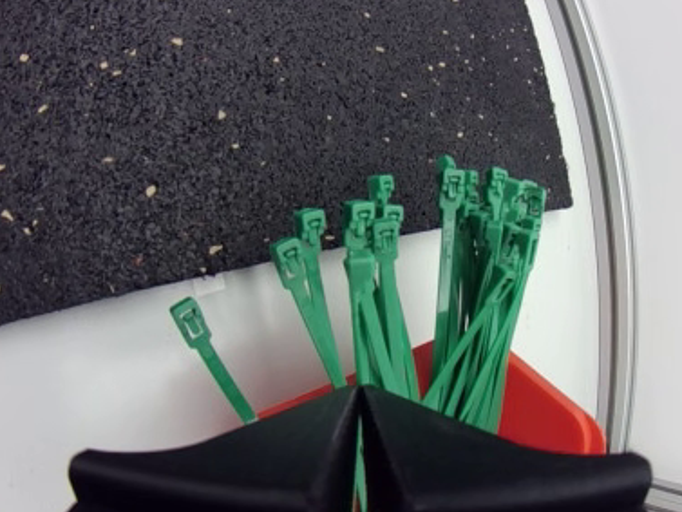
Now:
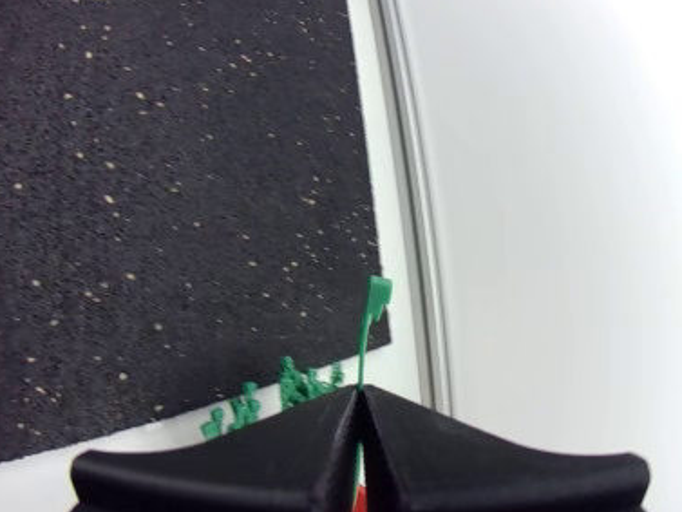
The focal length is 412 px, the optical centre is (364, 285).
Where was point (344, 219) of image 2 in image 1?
[501, 33]
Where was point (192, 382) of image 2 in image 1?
[275, 207]
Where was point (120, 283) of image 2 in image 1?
[159, 50]
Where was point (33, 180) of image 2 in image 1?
out of view
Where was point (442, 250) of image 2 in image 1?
[616, 102]
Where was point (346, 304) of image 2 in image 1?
[512, 136]
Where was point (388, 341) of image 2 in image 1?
[568, 200]
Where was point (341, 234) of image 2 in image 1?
[499, 48]
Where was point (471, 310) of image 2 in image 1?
[656, 178]
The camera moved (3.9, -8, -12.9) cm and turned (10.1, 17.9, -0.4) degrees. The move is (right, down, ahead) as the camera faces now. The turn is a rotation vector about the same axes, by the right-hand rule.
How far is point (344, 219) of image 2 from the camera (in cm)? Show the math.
In image 1: (501, 33)
Lens distortion: too large to triangulate
Estimated depth ≈ 46.3 cm
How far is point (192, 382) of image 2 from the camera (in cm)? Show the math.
In image 1: (275, 207)
Lens distortion: too large to triangulate
Estimated depth ≈ 29.7 cm
